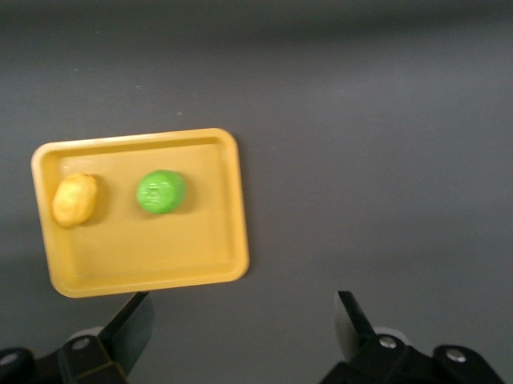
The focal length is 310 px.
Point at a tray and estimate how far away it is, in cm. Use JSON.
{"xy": [127, 250], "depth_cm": 54.5}
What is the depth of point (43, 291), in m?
0.54
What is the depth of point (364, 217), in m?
0.57
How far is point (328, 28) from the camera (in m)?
0.53
